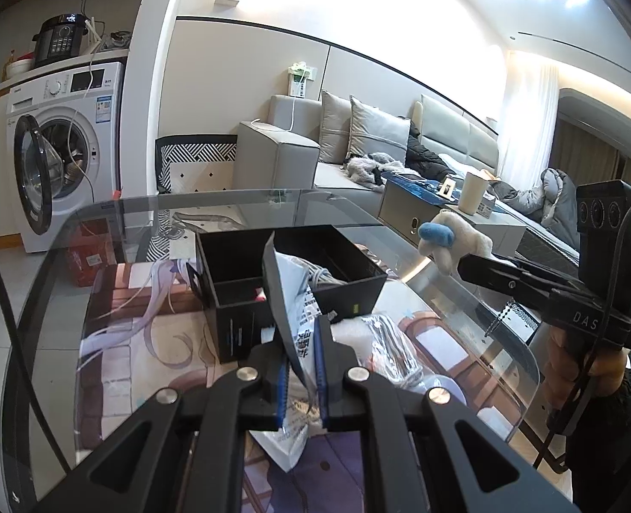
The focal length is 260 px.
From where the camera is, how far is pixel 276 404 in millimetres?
71

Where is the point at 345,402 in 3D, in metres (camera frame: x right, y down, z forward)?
(0.010, 0.045, 0.072)

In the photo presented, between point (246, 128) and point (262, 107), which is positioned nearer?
point (246, 128)

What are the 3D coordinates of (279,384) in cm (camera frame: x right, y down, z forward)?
(-1.1, 4.0, 7.6)

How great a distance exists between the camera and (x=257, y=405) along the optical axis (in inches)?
2.71

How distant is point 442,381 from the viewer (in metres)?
0.246

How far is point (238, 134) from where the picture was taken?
57.74 inches

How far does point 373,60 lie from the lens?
5.107ft

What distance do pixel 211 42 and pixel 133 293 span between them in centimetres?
159.4

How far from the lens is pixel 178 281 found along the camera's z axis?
0.971 ft

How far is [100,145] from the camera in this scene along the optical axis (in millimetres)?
721

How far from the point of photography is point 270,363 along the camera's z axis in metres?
0.084

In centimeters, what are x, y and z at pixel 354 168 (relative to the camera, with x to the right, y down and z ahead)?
(19.9, -44.3, 126.3)

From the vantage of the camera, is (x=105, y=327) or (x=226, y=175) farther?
(x=226, y=175)

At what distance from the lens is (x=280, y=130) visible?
3.821 ft

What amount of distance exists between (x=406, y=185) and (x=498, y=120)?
3.199 meters

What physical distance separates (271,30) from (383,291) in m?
1.714

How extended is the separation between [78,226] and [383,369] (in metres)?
0.544

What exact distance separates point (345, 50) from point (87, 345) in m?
2.052

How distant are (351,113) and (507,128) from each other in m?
2.739

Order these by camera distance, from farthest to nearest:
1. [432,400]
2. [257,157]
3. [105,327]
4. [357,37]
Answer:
1. [357,37]
2. [257,157]
3. [105,327]
4. [432,400]

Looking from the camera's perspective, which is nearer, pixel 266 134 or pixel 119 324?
pixel 119 324

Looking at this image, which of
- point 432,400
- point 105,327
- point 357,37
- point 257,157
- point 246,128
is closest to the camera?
point 432,400
